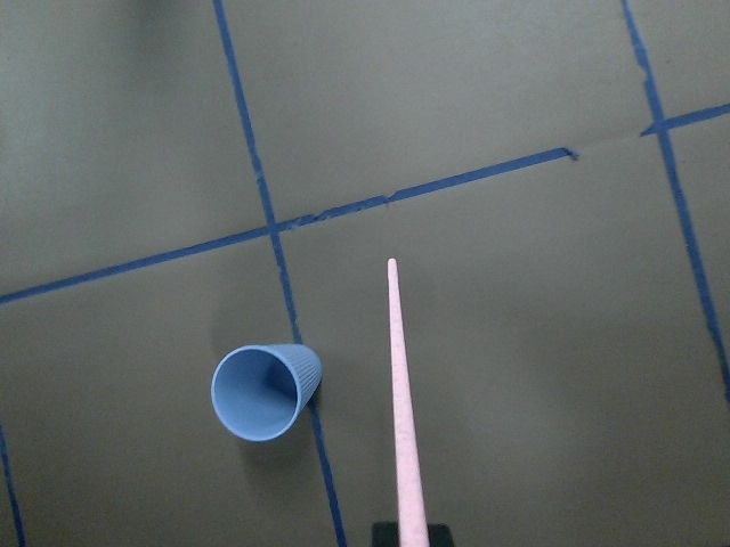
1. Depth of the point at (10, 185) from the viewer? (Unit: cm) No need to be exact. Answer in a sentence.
Relative to the camera, the point at (10, 185) sits at a depth of 64 centimetres.
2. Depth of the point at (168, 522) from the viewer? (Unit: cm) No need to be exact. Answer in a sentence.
Relative to the camera, the point at (168, 522) sits at a depth of 60 centimetres.
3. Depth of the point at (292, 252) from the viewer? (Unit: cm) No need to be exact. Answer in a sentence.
Relative to the camera, the point at (292, 252) sits at a depth of 57 centimetres.
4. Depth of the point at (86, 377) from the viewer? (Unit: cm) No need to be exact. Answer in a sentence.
Relative to the camera, the point at (86, 377) sits at a depth of 62 centimetres.
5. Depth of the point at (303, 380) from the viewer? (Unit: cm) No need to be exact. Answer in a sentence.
Relative to the camera, the point at (303, 380) sits at a depth of 47 centimetres.
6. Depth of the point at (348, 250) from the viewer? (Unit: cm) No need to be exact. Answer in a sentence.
Relative to the camera, the point at (348, 250) sits at a depth of 55 centimetres.
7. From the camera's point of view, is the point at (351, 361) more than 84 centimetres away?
Nope.
